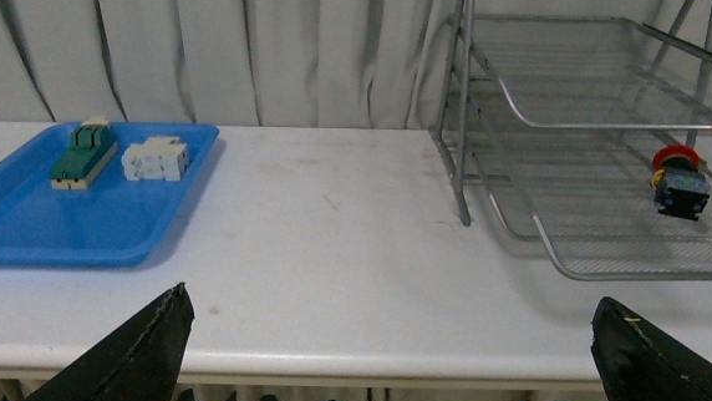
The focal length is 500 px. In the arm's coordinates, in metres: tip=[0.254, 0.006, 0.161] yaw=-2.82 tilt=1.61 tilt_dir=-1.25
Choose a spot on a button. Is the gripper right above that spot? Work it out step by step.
Button: at (677, 182)
Where the gripper would land: below the picture
Gap right in the picture ≈ 0.291 m
Gap up in the picture ≈ 0.304 m
Picture right, in the arm's axes = (cos(yaw), sin(yaw)) = (cos(-2.82), sin(-2.82)) = (-0.949, -0.316)
Picture up, in the arm's axes = (-sin(yaw), cos(yaw)) = (0.316, -0.949)
Move = gap right × picture right + gap up × picture up = 0.291 × (-0.949, -0.316) + 0.304 × (0.316, -0.949) = (-0.180, -0.380) m
New position = tip + move = (0.254, 0.006) + (-0.180, -0.380) = (0.074, -0.374) m
Length of the move = √((-0.180)² + (-0.380)²) = 0.420 m
Lined up (within 0.02 m)? 0.420 ≥ 0.02, so no
